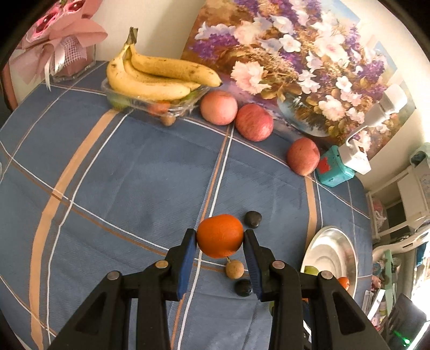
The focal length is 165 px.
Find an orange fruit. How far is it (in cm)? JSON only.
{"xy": [220, 235], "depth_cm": 10.8}
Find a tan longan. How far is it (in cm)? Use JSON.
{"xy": [234, 268], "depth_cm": 19.1}
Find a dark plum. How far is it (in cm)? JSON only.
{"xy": [244, 287], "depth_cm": 18.6}
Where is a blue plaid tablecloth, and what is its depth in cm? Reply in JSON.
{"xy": [120, 175], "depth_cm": 20.5}
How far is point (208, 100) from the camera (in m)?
0.270
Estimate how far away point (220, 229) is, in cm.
10.9
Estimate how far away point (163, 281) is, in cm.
6.8
